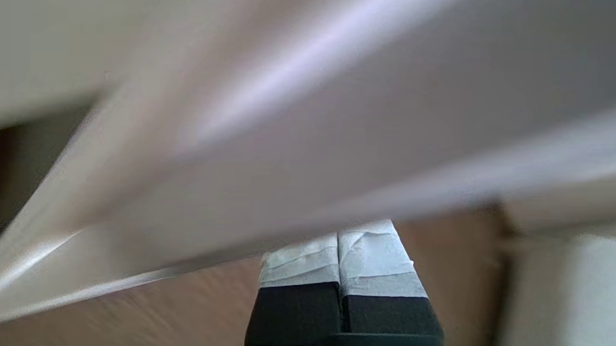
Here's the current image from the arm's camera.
Relative to the camera, point (183,322) sits at a depth of 780mm.
Along the camera's viewing axis, point (233,271) is 885mm out.
Comparing point (185,309) with point (3,204), the object at greater depth is point (185,309).
The z-distance from the camera to point (235,305) is 860mm.
In this image, the depth of point (229,293) is roughly 864mm.
The distance between the lens and point (162,298) is 761mm.
The 3D distance between point (162,298) and point (185,309) comes to 60mm.
